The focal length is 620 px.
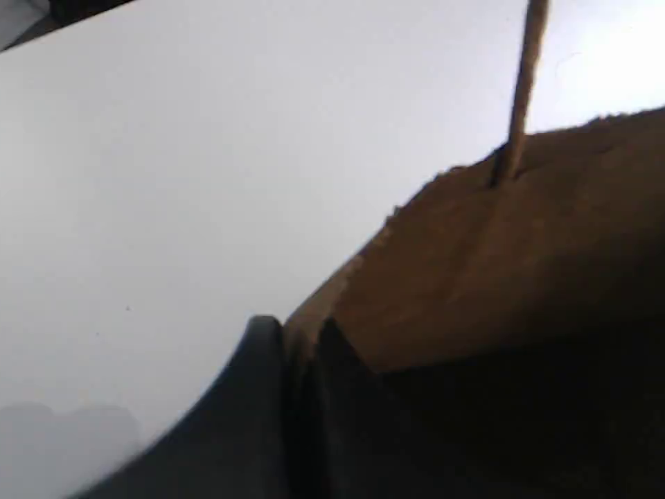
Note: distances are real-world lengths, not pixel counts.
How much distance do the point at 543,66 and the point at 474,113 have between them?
62 mm

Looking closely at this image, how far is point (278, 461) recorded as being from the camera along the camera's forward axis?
0.074 metres

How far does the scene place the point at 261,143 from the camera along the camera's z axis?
14.62 inches

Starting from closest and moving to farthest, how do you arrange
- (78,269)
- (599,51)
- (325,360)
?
(325,360), (78,269), (599,51)

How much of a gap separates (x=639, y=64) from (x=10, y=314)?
0.429m

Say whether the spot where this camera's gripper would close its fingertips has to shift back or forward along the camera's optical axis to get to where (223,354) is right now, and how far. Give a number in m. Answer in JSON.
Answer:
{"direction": "forward", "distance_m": 0.218}

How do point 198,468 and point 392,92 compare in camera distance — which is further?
point 392,92

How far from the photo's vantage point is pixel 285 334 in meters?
0.109

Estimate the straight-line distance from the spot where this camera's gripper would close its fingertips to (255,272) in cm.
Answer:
23.4

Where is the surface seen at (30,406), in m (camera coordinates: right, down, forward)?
(-0.154, 0.080, 0.315)

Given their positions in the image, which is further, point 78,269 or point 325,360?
point 78,269

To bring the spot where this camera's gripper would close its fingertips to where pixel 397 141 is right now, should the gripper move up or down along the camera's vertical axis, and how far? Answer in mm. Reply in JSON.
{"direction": "up", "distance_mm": 90}

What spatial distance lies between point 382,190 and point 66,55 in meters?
0.206

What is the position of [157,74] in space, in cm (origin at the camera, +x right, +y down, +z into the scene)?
(-10.6, -10.6, 36.7)

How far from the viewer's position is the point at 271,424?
8.0 cm

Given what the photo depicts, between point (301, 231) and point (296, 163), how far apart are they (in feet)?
0.140

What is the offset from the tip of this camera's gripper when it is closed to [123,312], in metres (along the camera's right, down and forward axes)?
(-0.105, 0.012, 0.212)

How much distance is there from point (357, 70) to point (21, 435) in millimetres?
283

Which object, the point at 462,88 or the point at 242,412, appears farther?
the point at 462,88

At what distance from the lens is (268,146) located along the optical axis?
372mm

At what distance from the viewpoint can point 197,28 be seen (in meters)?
0.379

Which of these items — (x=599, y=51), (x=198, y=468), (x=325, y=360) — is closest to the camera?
(x=198, y=468)

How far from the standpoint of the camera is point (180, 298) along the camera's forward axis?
1.123 feet

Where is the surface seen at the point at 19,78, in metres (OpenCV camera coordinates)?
(-0.183, -0.099, 0.348)

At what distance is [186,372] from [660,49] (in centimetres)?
38.4

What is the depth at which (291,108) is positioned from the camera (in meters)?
0.380

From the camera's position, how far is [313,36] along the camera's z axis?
395 mm
